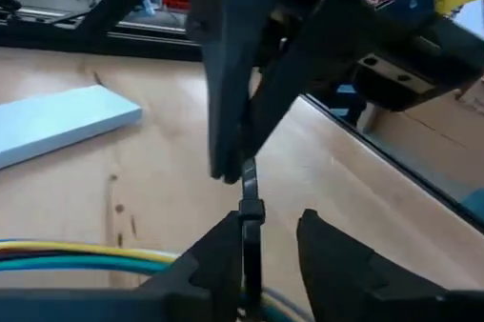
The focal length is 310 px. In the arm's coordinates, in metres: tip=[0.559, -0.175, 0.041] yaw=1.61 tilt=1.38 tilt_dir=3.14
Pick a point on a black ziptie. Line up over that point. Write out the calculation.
Black ziptie: pixel (250, 247)
Where the gripper would land: (243, 302)
Gap right in the picture ≈ -0.008 m (measured parallel to the ground, though from here the point appears right of the landing spot)
Gap up in the picture ≈ -0.019 m (measured parallel to the ground, though from here the point appears above the landing spot)
Picture right, in the arm's axes = (cos(yaw), sin(yaw)) = (cos(1.61), sin(1.61)) = (-0.039, 0.999)
Picture up, in the arm's axes = (-sin(yaw), cos(yaw)) = (-0.999, -0.039)
Move = gap right × picture right + gap up × picture up = -0.008 × (-0.039, 0.999) + (-0.019) × (-0.999, -0.039) = (0.019, -0.007) m
Goal = tip + move = (0.559, -0.175) + (0.019, -0.007) = (0.578, -0.182) m
Length of the move = √(0.019² + (-0.007)²) = 0.02025 m
Lined up before moving (within 0.02 m)? 0.02025 ≥ 0.02, so no
